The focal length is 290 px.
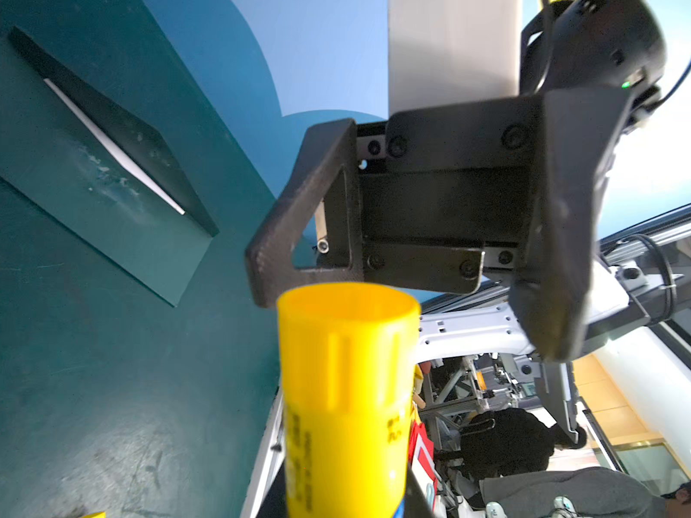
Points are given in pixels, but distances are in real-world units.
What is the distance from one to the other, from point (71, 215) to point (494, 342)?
19.72 inches

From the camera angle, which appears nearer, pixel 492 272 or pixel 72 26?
pixel 492 272

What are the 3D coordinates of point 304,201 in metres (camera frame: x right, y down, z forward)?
(-0.015, -0.018, 0.103)

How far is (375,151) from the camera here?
13.6 cm

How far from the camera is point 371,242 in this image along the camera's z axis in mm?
142

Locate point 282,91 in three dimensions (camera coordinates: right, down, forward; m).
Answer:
(-0.105, -0.257, 0.497)

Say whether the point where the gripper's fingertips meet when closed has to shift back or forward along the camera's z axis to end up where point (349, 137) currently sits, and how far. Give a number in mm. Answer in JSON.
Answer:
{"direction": "forward", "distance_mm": 35}

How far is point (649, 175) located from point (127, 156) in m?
0.81

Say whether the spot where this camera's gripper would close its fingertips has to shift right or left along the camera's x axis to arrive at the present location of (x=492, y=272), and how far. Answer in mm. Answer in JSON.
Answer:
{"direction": "right", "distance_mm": 69}

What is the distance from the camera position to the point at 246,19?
44.8 cm

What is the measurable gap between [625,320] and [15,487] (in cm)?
60.2

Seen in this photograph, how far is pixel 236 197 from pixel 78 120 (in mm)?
193

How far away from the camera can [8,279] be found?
0.19 m

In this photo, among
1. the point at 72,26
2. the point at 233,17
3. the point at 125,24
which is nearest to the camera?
the point at 72,26

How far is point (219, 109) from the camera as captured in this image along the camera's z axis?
49.4 centimetres

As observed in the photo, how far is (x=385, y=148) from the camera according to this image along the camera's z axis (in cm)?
13.1

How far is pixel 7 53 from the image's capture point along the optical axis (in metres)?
0.24

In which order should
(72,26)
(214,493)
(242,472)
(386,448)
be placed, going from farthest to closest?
(72,26)
(242,472)
(214,493)
(386,448)

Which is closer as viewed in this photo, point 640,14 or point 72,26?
point 640,14

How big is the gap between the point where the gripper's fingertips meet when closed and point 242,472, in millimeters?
262

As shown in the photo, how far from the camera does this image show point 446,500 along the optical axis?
731 mm

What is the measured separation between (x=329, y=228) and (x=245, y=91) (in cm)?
45.9

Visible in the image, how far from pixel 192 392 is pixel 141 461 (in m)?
0.06

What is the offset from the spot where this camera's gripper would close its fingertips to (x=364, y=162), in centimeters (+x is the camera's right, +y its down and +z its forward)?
(1.0, -9.9, 5.1)

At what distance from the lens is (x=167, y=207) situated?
1.067 feet

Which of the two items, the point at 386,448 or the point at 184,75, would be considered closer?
the point at 386,448

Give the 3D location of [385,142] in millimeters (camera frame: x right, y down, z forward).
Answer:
(17, -47, 131)
